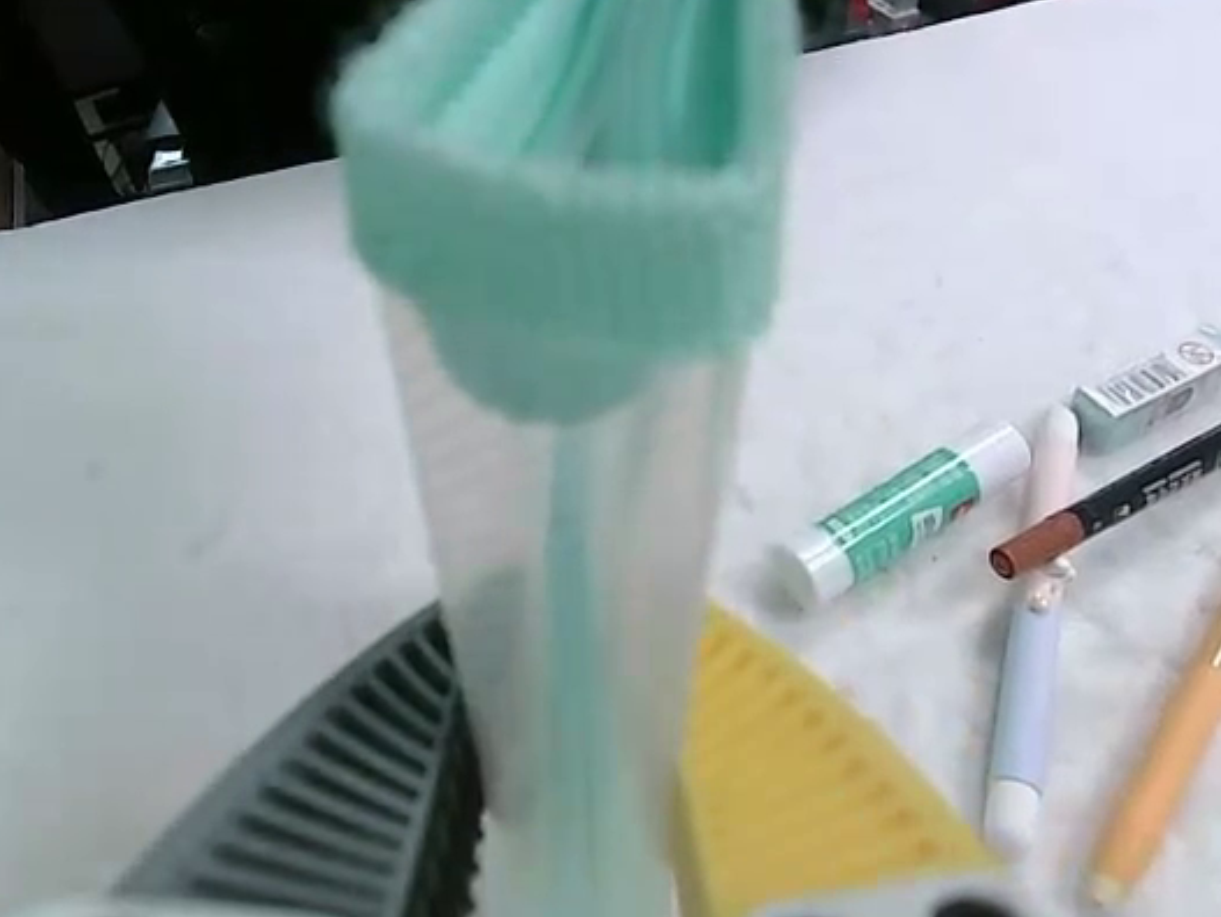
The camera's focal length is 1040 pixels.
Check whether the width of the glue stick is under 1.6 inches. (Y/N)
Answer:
Y
